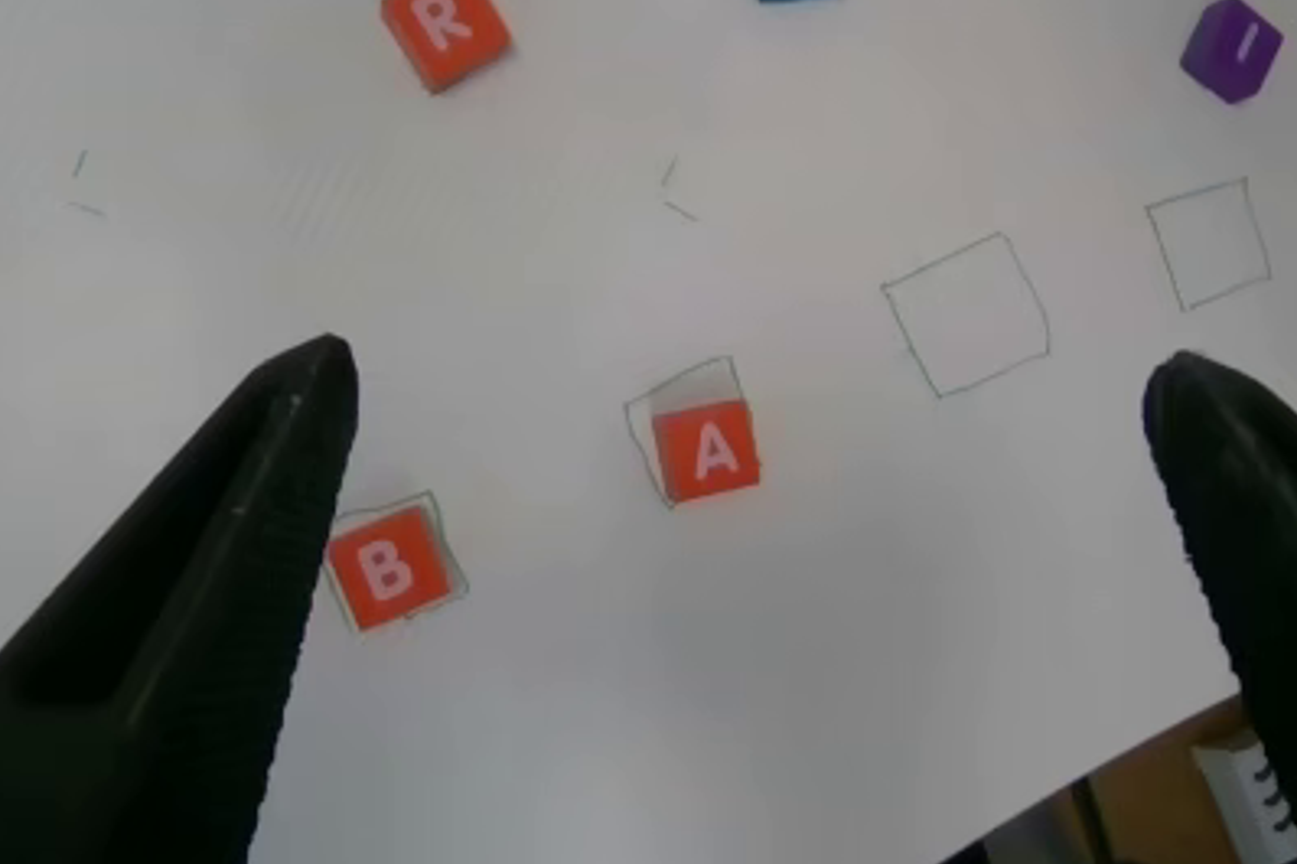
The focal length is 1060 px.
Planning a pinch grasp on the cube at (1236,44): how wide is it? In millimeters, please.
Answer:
34
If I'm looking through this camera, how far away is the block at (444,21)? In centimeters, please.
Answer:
32.8
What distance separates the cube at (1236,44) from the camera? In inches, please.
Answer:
16.3
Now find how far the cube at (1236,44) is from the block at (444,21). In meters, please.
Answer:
0.309
